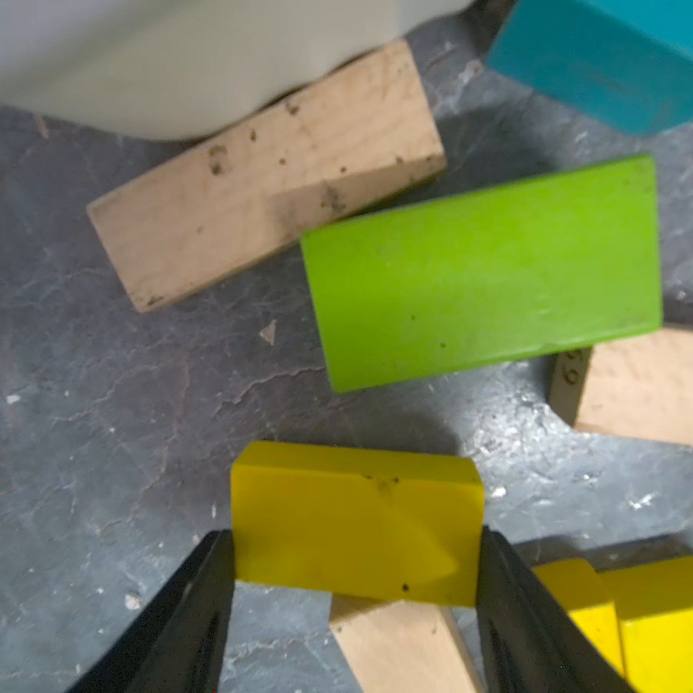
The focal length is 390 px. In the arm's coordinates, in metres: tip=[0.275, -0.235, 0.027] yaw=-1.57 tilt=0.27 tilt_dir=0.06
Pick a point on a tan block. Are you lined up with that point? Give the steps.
Tan block: pixel (397, 641)
Spot straight below the gripper: (350, 555)
Offset right in the image ≈ 0.012 m
Offset up in the image ≈ -0.024 m
Image right, in the arm's axes = (cos(yaw), sin(yaw)) = (cos(-1.57), sin(-1.57)) = (0.001, -1.000)
Image up, in the arm's axes = (-sin(yaw), cos(yaw)) = (1.000, 0.001)
Move = offset right * image right + offset up * image up = 0.012 * (0.001, -1.000) + (-0.024) * (1.000, 0.001) = (-0.024, -0.012) m
Goal = tip + move = (0.275, -0.235) + (-0.024, -0.012) = (0.251, -0.247) m
Length of the move = sqrt((-0.024)^2 + (-0.012)^2) = 0.027 m
Lined up (within 0.02 m)? 0.027 >= 0.02, so no
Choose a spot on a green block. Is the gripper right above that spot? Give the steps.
Green block: pixel (479, 271)
Spot straight below the gripper: (350, 555)
Offset right in the image ≈ 0.023 m
Offset up in the image ≈ 0.066 m
Image right, in the arm's axes = (cos(yaw), sin(yaw)) = (cos(-1.57), sin(-1.57)) = (0.001, -1.000)
Image up, in the arm's axes = (-sin(yaw), cos(yaw)) = (1.000, 0.001)
Move = offset right * image right + offset up * image up = 0.023 * (0.001, -1.000) + 0.066 * (1.000, 0.001) = (0.066, -0.023) m
Goal = tip + move = (0.275, -0.235) + (0.066, -0.023) = (0.341, -0.258) m
Length of the move = sqrt(0.066^2 + (-0.023)^2) = 0.070 m
Lined up (within 0.02 m)? 0.070 >= 0.02, so no
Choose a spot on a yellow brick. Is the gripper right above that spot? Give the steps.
Yellow brick: pixel (357, 510)
Spot straight below the gripper: (350, 555)
Offset right in the image ≈ 0.002 m
Offset up in the image ≈ 0.016 m
Image right, in the arm's axes = (cos(yaw), sin(yaw)) = (cos(-1.57), sin(-1.57)) = (0.001, -1.000)
Image up, in the arm's axes = (-sin(yaw), cos(yaw)) = (1.000, 0.001)
Move = offset right * image right + offset up * image up = 0.002 * (0.001, -1.000) + 0.016 * (1.000, 0.001) = (0.016, -0.002) m
Goal = tip + move = (0.275, -0.235) + (0.016, -0.002) = (0.291, -0.237) m
Length of the move = sqrt(0.016^2 + (-0.002)^2) = 0.016 m
Lined up (within 0.02 m)? 0.016 < 0.02, so yes
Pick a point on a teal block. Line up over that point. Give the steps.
Teal block: pixel (630, 59)
Spot straight below the gripper: (350, 555)
Offset right in the image ≈ 0.048 m
Offset up in the image ≈ 0.098 m
Image right, in the arm's axes = (cos(yaw), sin(yaw)) = (cos(-1.57), sin(-1.57)) = (0.001, -1.000)
Image up, in the arm's axes = (-sin(yaw), cos(yaw)) = (1.000, 0.001)
Move = offset right * image right + offset up * image up = 0.048 * (0.001, -1.000) + 0.098 * (1.000, 0.001) = (0.098, -0.048) m
Goal = tip + move = (0.275, -0.235) + (0.098, -0.048) = (0.373, -0.283) m
Length of the move = sqrt(0.098^2 + (-0.048)^2) = 0.109 m
Lined up already (within 0.02 m)? 0.109 >= 0.02, so no
